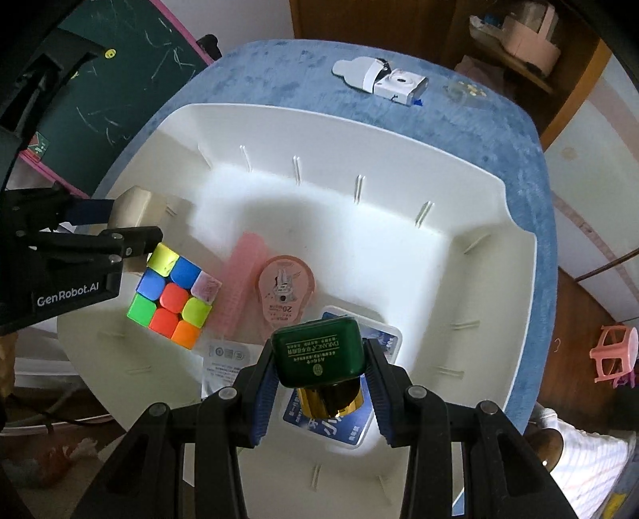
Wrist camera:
### Estimate the camera's range to the pink round case at column 285, row 291. Answer in centimetres.
Roughly 17.5 cm.

### Say how far the point at column 157, row 244 is from the point at column 232, row 152. Answer in centimetres.
Approximately 12.8 cm.

### how far away is the tub at column 393, row 163 from the camera in this shot
Answer in centimetres.
It's roughly 15.2 cm from the lens.

### depth from camera for the colour cube at column 175, row 299
Answer in centimetres.
Its depth is about 13.9 cm.

